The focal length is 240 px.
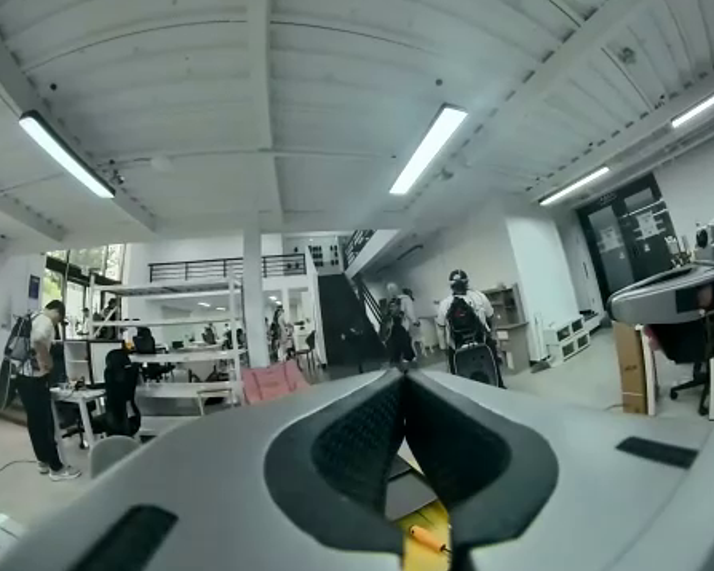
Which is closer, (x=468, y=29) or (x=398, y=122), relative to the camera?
(x=468, y=29)

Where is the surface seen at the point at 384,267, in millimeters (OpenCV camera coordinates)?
(601, -404, 5393)

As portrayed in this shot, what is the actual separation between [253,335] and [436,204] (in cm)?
342.2

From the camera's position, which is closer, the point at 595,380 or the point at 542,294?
the point at 595,380

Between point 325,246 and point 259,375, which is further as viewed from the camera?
point 325,246

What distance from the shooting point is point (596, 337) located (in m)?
3.19

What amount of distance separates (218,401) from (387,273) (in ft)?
12.95

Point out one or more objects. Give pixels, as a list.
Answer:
- screwdriver [428, 538]

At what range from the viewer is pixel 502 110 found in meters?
1.63

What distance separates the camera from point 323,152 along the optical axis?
2.18m

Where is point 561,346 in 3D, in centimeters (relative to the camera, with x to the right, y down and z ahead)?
(300.6, 104.5, 286.5)

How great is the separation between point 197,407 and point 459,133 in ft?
15.30

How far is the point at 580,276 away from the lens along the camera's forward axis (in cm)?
372.3

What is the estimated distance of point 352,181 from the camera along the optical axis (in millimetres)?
2873

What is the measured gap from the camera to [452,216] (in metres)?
4.22

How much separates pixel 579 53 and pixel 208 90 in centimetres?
274.9

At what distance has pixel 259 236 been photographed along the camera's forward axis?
11.063ft

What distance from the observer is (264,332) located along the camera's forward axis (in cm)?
322.5
